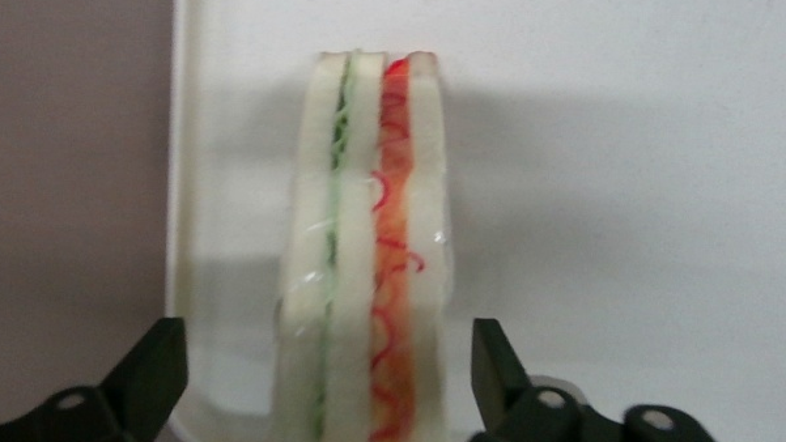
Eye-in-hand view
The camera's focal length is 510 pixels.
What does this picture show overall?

A layered sandwich in clear wrapping lies on a white tray, with two black gripper fingers at the bottom of the view.

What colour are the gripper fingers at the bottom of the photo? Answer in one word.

Black

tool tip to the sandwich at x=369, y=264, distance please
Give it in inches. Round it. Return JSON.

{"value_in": 1}

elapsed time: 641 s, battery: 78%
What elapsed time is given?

The elapsed time is 641 s.

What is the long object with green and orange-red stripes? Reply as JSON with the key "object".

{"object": "sandwich"}

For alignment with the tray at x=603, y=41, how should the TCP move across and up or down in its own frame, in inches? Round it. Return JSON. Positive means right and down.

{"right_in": 4, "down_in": -4}

